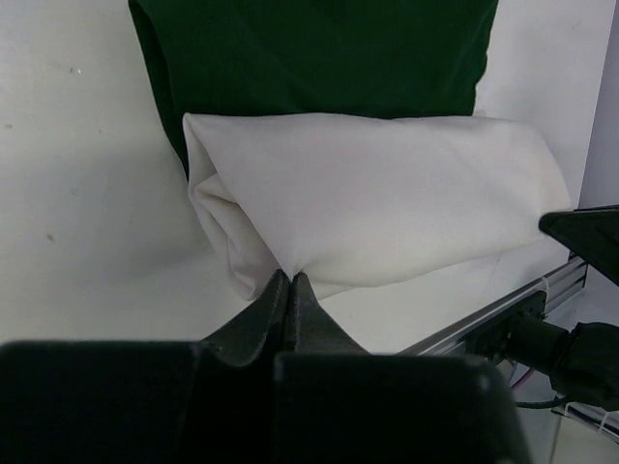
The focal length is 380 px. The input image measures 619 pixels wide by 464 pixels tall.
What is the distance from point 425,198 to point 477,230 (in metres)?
0.05

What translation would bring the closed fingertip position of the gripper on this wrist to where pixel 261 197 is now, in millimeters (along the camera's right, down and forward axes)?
(-14, -34, 16)

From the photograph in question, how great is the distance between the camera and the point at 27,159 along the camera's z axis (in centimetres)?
16.5

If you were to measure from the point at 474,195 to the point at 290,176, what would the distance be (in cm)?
13.5

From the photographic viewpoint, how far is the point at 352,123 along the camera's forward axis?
0.734ft

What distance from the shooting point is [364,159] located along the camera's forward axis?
0.21 metres

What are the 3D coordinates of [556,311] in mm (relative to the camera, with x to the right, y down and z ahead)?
(417, 130, 629)

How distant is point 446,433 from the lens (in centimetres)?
3.0

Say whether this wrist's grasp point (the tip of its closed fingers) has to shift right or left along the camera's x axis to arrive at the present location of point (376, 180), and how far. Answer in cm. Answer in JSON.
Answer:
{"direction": "right", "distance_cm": 4.3}

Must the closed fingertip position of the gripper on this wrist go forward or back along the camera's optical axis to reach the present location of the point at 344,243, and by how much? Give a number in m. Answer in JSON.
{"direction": "forward", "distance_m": 0.021}

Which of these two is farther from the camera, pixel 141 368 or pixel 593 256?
pixel 593 256

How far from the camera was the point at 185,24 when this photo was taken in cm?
18.5

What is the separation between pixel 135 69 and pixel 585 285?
797mm

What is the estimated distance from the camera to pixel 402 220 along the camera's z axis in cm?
19.8

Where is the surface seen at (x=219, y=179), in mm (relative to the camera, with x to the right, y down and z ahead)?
(-43, -26, 181)

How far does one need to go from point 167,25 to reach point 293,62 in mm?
76

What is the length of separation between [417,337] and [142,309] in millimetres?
278

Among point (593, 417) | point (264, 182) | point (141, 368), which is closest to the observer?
point (141, 368)

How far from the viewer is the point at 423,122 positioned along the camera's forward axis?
0.861 ft

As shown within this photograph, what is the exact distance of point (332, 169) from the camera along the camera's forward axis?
192mm

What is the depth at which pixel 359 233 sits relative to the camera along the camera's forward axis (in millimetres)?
177

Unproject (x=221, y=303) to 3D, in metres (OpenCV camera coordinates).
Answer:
(-0.055, 0.044, 0.241)

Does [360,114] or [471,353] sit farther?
[471,353]

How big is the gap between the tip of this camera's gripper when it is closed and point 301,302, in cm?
4.2

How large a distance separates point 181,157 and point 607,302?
0.77 metres

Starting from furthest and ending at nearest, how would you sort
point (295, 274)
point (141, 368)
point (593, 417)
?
1. point (593, 417)
2. point (295, 274)
3. point (141, 368)

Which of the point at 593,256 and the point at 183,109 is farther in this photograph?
the point at 593,256
